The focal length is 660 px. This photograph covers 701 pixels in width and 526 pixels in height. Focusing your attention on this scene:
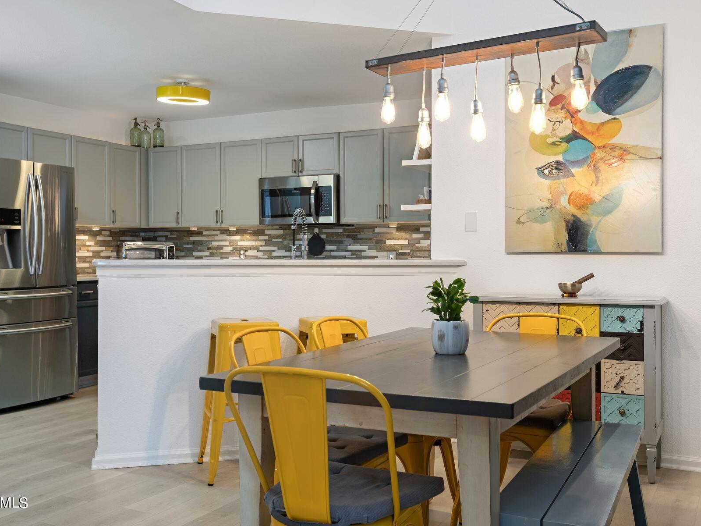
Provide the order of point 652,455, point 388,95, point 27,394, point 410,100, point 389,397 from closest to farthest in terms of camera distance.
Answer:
point 389,397
point 388,95
point 652,455
point 27,394
point 410,100

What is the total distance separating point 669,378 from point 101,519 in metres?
2.93

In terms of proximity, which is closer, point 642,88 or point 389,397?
point 389,397

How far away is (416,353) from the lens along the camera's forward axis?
7.70ft

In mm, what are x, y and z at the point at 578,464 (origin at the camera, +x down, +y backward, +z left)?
(627, -2081, -708)

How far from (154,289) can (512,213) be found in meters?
2.12

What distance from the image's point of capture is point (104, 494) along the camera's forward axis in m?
3.00

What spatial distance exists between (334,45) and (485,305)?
2.00 m

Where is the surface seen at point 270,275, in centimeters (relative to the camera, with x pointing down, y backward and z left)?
(7, -374, 45)

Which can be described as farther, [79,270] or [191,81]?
[79,270]

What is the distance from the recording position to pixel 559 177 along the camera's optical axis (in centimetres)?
384

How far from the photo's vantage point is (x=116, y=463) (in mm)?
3407

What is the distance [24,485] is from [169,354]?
0.91 meters

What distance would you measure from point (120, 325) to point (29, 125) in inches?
128

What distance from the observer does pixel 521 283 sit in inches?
157

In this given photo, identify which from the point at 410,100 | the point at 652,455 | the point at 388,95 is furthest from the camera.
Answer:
the point at 410,100

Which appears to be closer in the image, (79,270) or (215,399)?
(215,399)

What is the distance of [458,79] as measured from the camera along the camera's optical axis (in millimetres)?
4173

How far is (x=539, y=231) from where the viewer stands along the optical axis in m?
3.91

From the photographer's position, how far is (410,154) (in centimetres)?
565

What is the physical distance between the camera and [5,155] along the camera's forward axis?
5.24 m

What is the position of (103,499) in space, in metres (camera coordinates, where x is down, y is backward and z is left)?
(1.06, -2.93, 1.10)

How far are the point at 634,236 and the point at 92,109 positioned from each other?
4.94m
